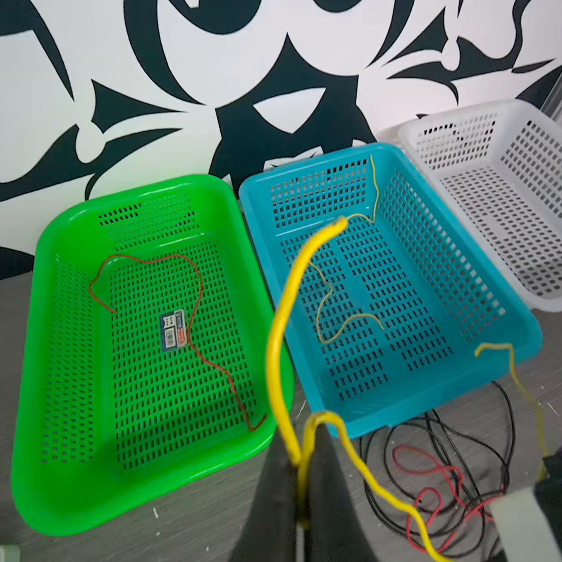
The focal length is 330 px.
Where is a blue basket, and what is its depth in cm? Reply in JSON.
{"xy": [407, 269], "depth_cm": 50.7}
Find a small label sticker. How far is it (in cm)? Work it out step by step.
Position in the image: (174, 338)
Edges: (170, 312), (175, 348)
Size in the image = √((175 - 170)² + (348 - 312)²) = 36 px
Real size ≈ 5.0 cm
Distance from the camera = focal length · real size / size in the image = 330 · 5.0 / 36 = 45.8 cm
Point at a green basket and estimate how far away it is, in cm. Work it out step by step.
Position in the image: (128, 414)
Edges: (135, 189), (145, 502)
Size in the image = √((145 - 135)² + (502 - 189)²) = 313 px
Real size ≈ 37.0 cm
Distance from the camera = focal length · real size / size in the image = 330 · 37.0 / 313 = 39.0 cm
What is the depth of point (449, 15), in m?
0.498
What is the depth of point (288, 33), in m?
0.434
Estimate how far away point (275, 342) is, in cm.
8.1
